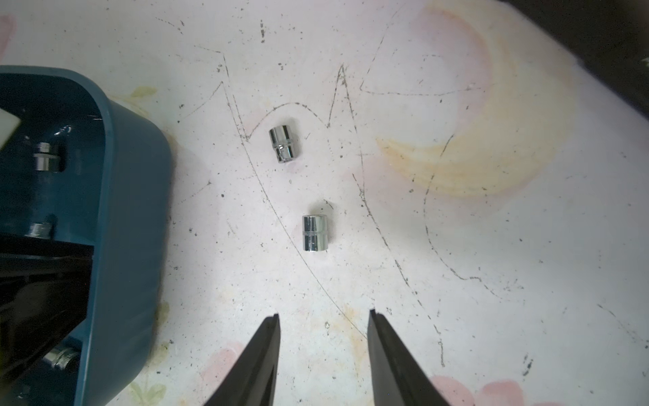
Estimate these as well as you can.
| the stepped socket at [284, 144] camera range | 18.0 cm. |
| the smooth round socket at [315, 232] breadth | 1.9 cm. |
